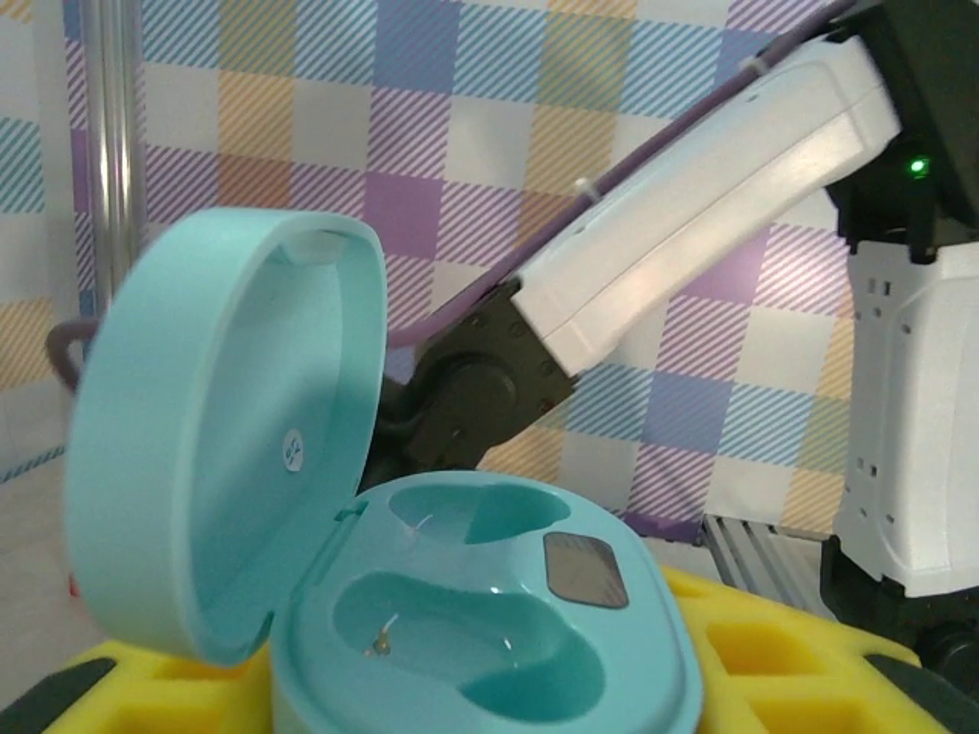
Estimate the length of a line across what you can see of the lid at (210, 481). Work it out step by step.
Actual size ≈ 4.6 cm
Endpoints: (175, 653), (266, 211)
Size in the image = √((266 − 175)² + (653 − 211)²) = 451 px
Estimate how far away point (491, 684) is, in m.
0.066
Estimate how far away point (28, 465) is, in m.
0.646
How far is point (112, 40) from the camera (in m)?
0.639
